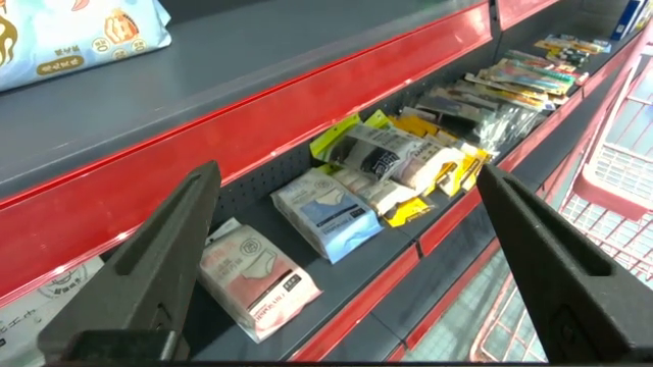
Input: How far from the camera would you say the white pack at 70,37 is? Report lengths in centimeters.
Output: roughly 20.2 cm
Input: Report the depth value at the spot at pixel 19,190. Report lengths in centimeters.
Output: roughly 14.6 cm
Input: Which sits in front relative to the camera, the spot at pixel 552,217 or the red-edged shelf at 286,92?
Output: the spot at pixel 552,217
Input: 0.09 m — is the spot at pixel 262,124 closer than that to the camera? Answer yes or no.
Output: no
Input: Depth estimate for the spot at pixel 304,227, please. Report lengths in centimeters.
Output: roughly 61.3 cm
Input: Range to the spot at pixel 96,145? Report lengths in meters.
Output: roughly 0.160 m
